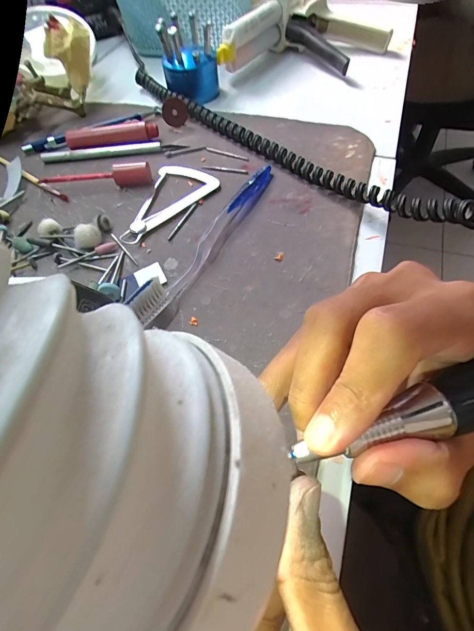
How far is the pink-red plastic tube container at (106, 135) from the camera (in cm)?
33.9
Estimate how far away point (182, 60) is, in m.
0.347
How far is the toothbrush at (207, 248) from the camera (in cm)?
25.3
